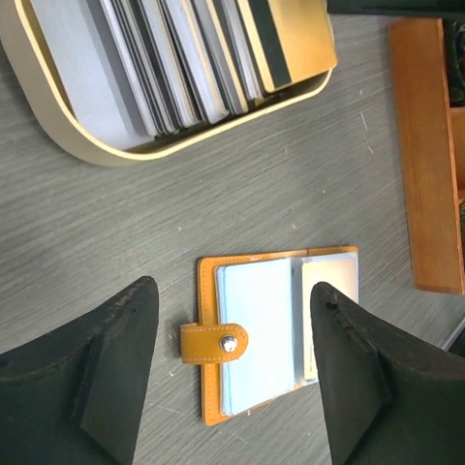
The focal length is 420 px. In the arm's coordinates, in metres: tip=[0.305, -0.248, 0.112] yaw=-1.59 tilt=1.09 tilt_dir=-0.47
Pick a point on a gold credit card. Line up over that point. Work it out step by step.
Gold credit card: pixel (286, 23)
Spot straight below the gripper: (117, 275)
Gap right in the picture ≈ 0.080 m
Gap up in the picture ≈ 0.148 m
Picture right, in the arm's axes = (cos(yaw), sin(yaw)) = (cos(-1.59), sin(-1.59)) = (-0.019, -1.000)
Picture up, in the arm's axes = (-sin(yaw), cos(yaw)) = (1.000, -0.019)
Move = gap right × picture right + gap up × picture up = 0.080 × (-0.019, -1.000) + 0.148 × (1.000, -0.019) = (0.146, -0.083) m
New position = tip + move = (0.305, -0.248) + (0.146, -0.083) = (0.451, -0.331) m
Distance to move = √(0.146² + (-0.083)²) = 0.168 m
Lined up before moving (within 0.02 m)? 0.168 ≥ 0.02, so no
